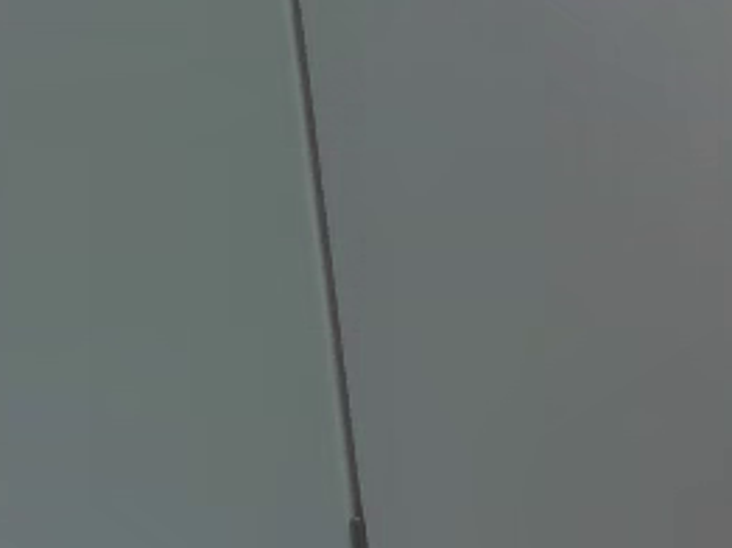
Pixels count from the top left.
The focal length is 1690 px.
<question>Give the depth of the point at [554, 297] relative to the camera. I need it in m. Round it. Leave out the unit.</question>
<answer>0.44</answer>
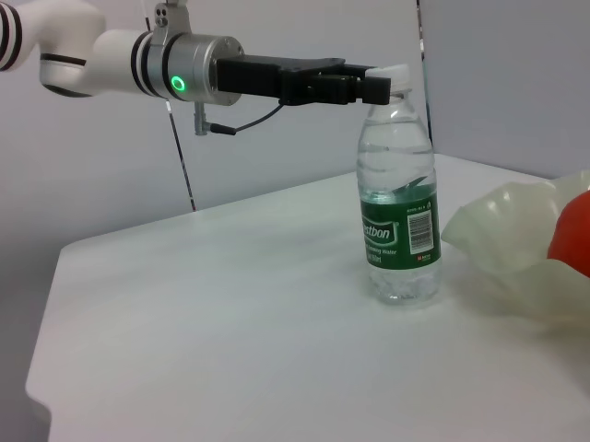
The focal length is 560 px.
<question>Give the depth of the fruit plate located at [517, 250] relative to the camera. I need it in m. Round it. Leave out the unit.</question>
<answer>0.48</answer>
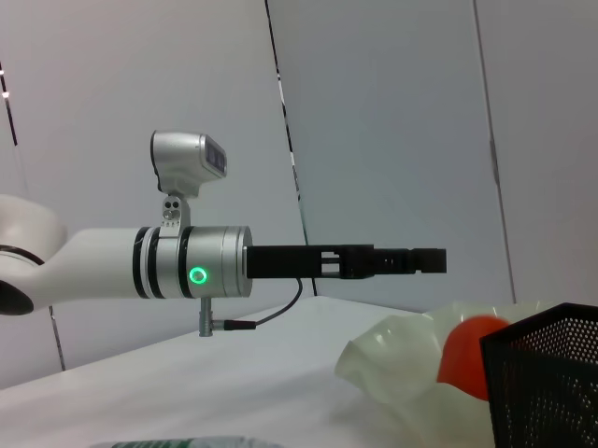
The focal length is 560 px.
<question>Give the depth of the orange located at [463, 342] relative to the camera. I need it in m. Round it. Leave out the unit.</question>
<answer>0.42</answer>
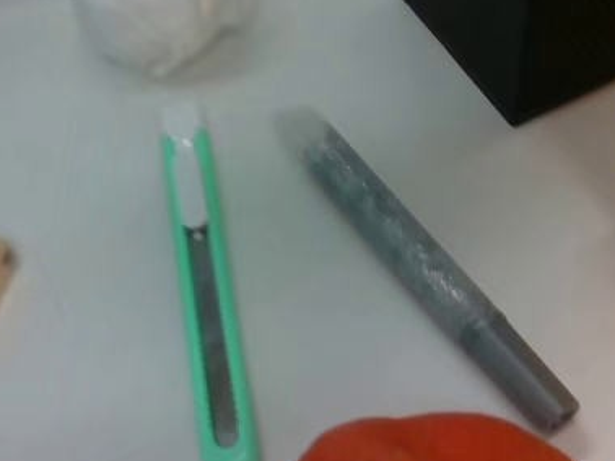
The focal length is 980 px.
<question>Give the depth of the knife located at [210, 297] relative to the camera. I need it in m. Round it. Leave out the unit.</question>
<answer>0.29</answer>
